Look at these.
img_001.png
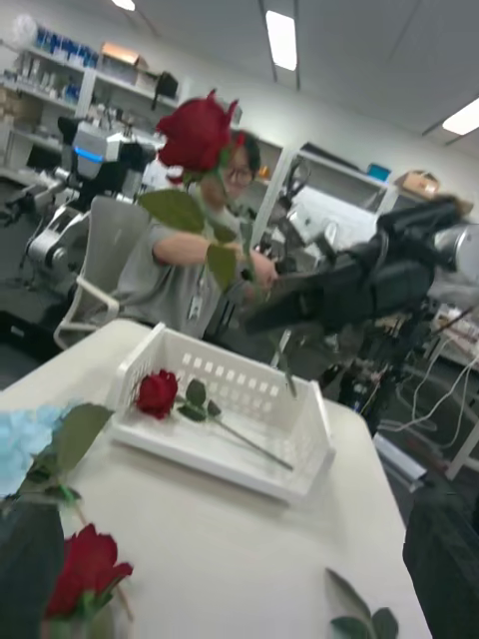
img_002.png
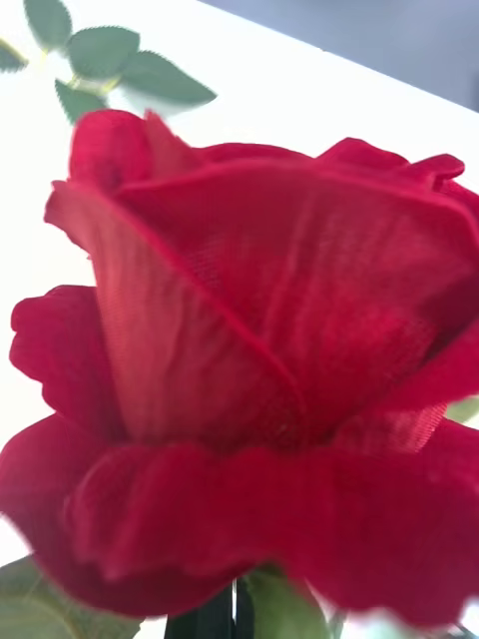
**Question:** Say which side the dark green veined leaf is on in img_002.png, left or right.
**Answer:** left

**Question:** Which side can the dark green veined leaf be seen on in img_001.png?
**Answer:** right

